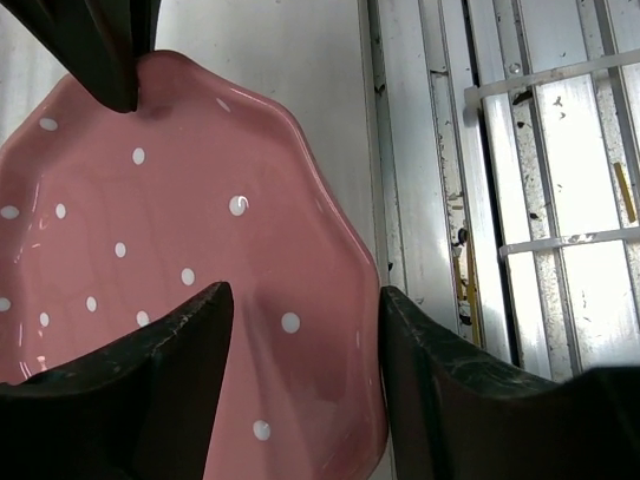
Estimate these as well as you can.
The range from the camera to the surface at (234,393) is 16.1 cm.
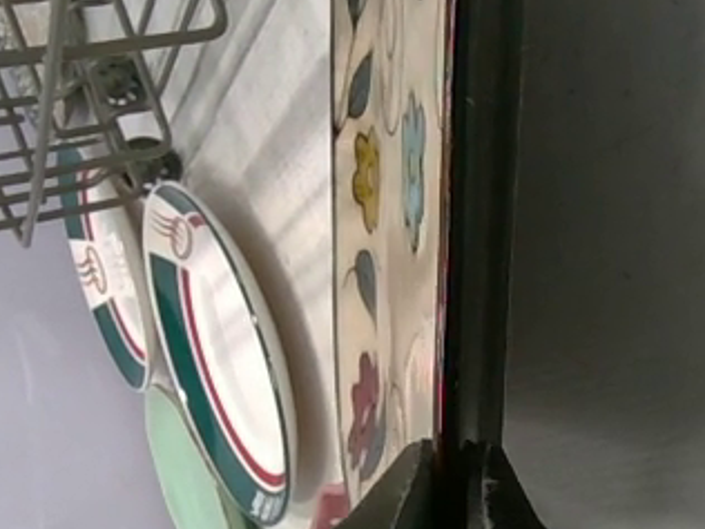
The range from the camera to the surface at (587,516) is 26.0 cm.
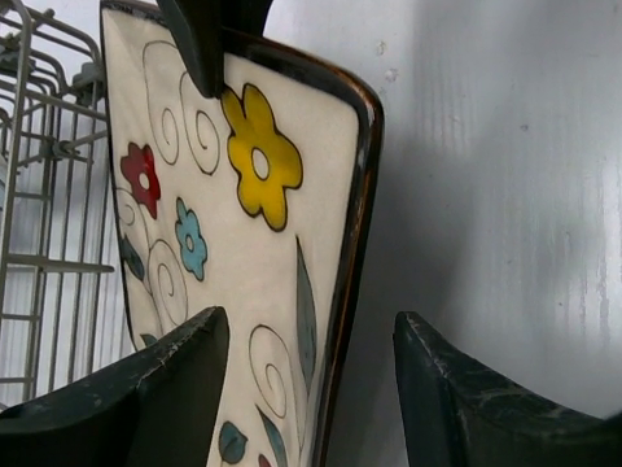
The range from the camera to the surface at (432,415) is 9.5 cm.
